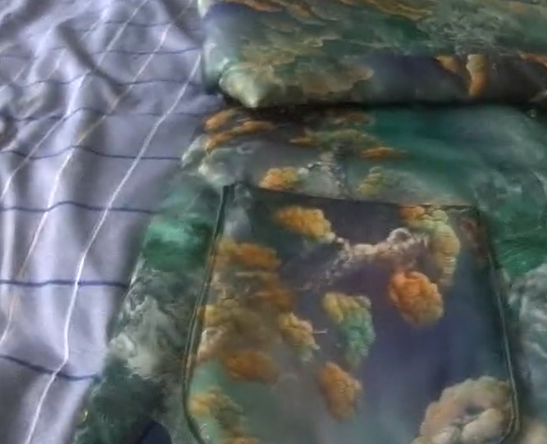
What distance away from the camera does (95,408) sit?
0.18 metres

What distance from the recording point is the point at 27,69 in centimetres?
43.9

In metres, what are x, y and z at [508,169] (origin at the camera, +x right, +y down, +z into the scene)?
(0.137, -0.034, 0.274)

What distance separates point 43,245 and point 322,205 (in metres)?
0.17

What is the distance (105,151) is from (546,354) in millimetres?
290

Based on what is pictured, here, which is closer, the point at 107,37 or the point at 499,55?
the point at 499,55

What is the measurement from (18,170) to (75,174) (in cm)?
5.7

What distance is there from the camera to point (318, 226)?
239 mm

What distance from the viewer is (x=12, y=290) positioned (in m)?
0.27

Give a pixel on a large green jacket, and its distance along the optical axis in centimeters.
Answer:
[462,265], 22.2 centimeters

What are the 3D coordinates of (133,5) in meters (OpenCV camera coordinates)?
(-0.165, -0.242, 0.514)

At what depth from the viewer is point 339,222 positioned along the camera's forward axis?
241 millimetres

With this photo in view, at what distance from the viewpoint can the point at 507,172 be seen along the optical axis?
0.895 feet

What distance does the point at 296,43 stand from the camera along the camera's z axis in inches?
12.93

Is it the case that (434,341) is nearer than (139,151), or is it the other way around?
(434,341)

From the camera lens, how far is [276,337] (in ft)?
0.66

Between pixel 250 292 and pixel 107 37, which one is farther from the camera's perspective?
pixel 107 37

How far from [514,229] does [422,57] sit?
0.14 m
